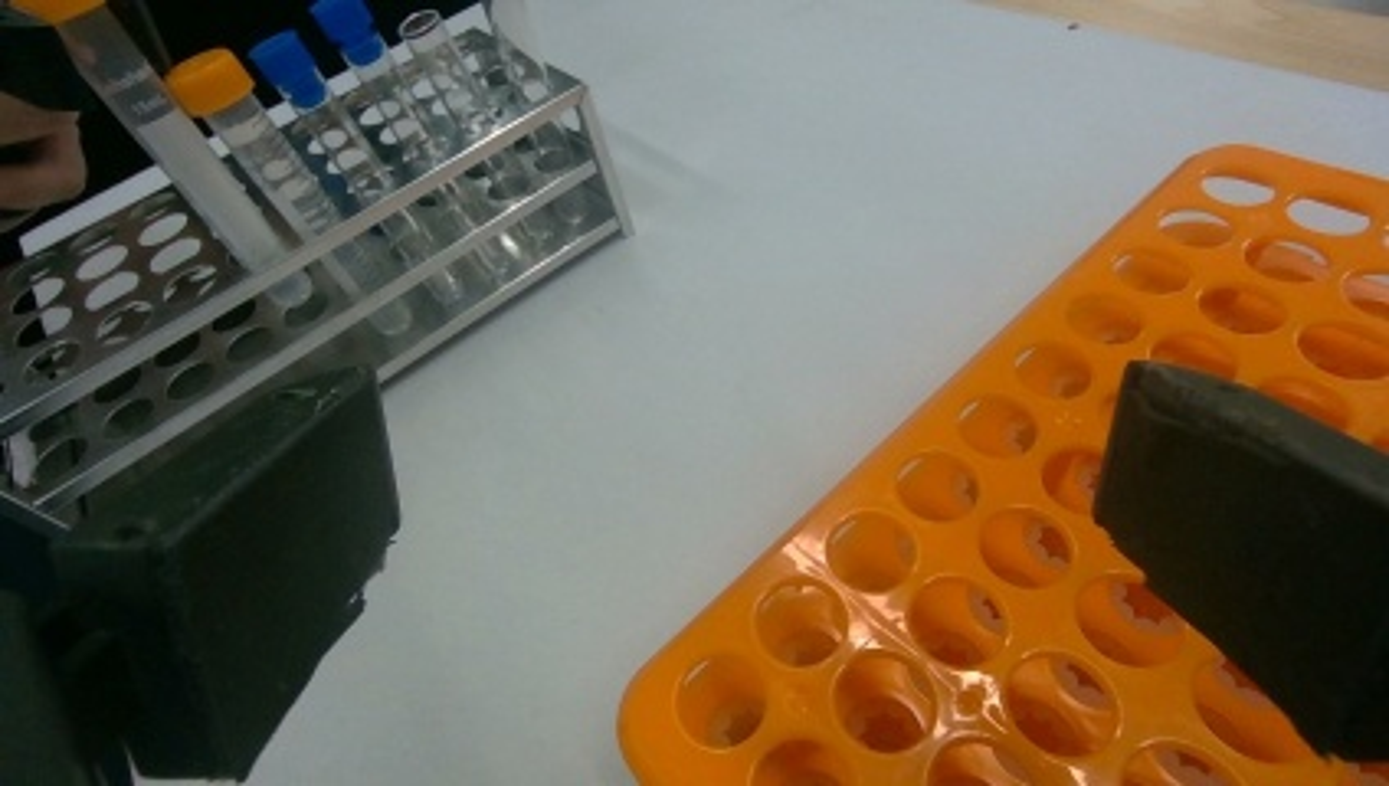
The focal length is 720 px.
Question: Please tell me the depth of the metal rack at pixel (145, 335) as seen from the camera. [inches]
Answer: Close to 8.9 inches.

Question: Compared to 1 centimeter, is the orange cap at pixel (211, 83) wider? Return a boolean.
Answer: True

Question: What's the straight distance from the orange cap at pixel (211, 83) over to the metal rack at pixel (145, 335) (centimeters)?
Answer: 8.2 centimeters

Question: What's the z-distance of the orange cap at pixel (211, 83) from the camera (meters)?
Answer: 0.208 meters or so.

